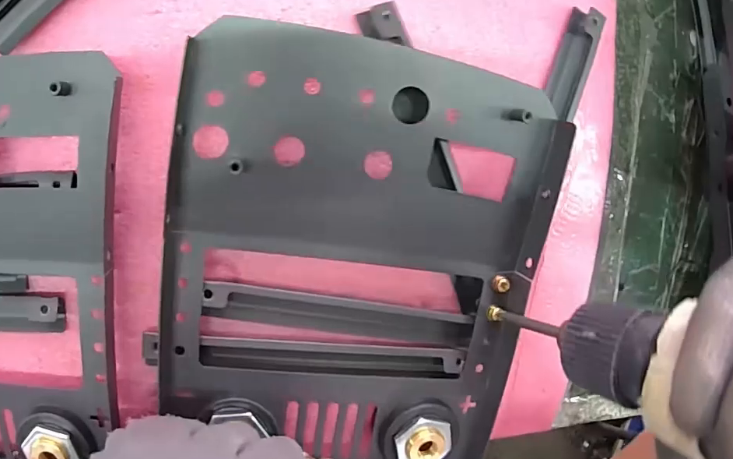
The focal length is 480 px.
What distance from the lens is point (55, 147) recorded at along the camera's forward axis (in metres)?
0.164

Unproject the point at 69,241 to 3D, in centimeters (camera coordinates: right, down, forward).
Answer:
(-11.4, 0.0, 16.0)

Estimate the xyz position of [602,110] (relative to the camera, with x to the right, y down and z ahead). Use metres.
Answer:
(0.122, -0.066, 0.223)

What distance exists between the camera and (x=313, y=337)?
203 mm

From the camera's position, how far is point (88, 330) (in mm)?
168

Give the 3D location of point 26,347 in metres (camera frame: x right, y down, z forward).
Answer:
(-0.156, 0.047, 0.174)

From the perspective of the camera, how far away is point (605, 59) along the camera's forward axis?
0.220 metres

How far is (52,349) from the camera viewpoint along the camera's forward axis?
175 millimetres

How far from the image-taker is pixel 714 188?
0.744ft

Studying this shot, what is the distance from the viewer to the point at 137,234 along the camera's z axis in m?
0.178

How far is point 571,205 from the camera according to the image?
0.745 ft

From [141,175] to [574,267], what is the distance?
0.212 metres

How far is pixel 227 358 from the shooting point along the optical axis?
0.193 m
